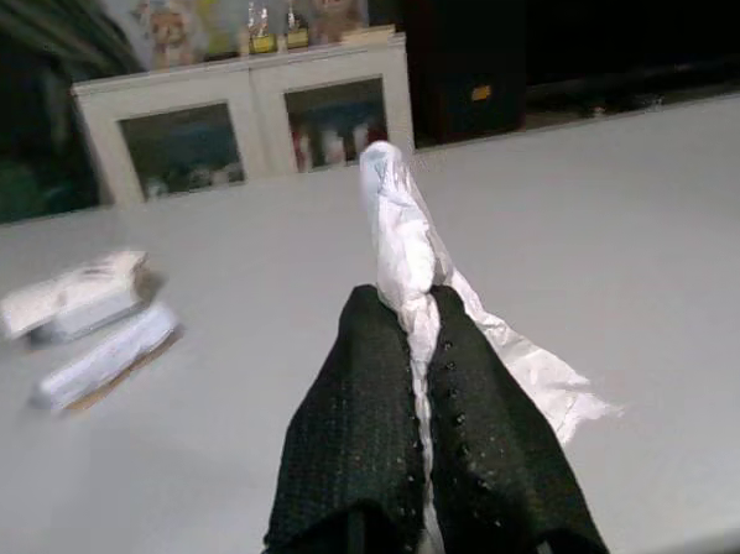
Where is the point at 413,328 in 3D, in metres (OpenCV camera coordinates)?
(0.007, 0.008, 0.078)

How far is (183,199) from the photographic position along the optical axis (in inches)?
35.23

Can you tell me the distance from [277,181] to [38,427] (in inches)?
24.65

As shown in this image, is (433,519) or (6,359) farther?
(6,359)

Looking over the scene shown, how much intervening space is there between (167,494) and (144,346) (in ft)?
0.472

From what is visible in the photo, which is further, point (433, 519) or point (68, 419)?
point (68, 419)

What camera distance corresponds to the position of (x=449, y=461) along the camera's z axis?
6.2 cm

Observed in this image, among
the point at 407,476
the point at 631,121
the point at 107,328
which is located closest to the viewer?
the point at 407,476

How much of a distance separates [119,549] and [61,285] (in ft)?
0.987

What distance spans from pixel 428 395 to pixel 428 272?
2.3cm

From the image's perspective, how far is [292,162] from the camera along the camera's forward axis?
1.176 metres

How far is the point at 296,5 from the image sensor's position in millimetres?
1304

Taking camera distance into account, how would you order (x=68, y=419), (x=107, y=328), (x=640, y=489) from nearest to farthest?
(x=640, y=489), (x=68, y=419), (x=107, y=328)

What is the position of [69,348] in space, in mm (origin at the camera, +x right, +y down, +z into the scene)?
(-245, 58, 407)

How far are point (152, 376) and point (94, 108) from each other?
89.1cm

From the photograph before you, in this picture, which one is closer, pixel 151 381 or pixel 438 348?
pixel 438 348

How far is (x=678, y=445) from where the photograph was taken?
242mm

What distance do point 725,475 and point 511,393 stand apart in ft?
0.742

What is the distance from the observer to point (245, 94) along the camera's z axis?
1.085 metres

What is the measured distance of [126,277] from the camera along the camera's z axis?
1.495ft

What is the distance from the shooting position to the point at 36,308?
42.3 centimetres

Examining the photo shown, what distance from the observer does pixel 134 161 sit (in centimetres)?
111.1

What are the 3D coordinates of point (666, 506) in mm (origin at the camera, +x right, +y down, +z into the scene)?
(128, 99, 218)
